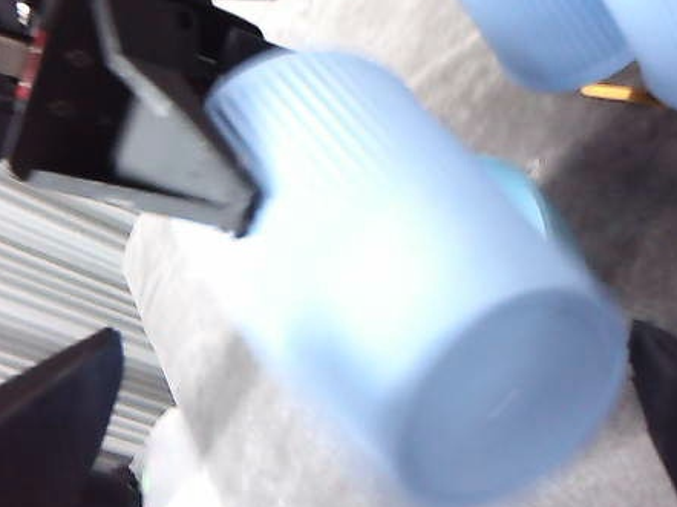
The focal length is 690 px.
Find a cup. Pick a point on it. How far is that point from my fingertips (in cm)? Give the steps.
Where the fingertips would meet: pixel (382, 347), depth: about 12.3 cm
Cup: pixel (395, 307), depth: about 14.6 cm
Ahead = object depth - fingertip depth = 14.6 - 12.3 = 2.3 cm
Right of the fingertips: about 0.3 cm
Down from the fingertips: about -0.3 cm
Straight-line distance = sqrt(ahead^2 + right^2 + down^2) = sqrt(2.3^2 + 0.3^2 + (-0.3)^2) = 2.3 cm
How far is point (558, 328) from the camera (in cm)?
15.0
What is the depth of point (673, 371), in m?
0.105
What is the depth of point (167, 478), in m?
0.481
